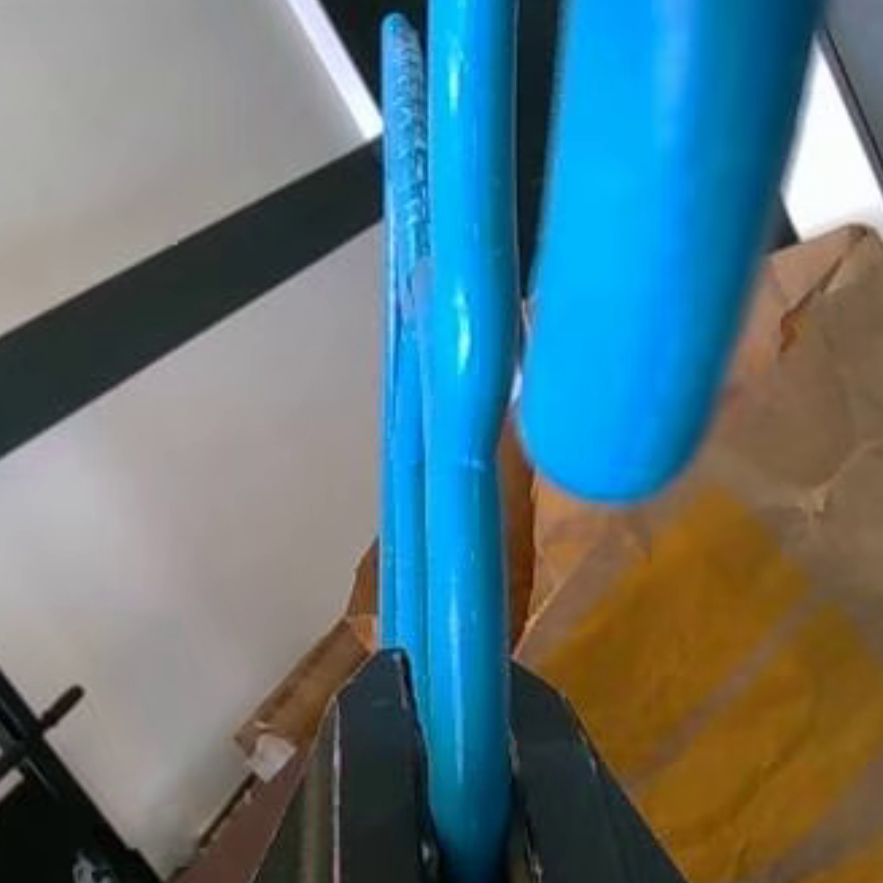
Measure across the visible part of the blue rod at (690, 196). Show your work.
Real size: about 1.1 cm
Opposite edges: (549, 176), (767, 207)
Size in the image = sqrt((767 - 549)^2 + (207 - 176)^2) = 220 px
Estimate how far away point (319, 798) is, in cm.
8.0
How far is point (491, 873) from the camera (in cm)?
7.6
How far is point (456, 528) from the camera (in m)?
0.077
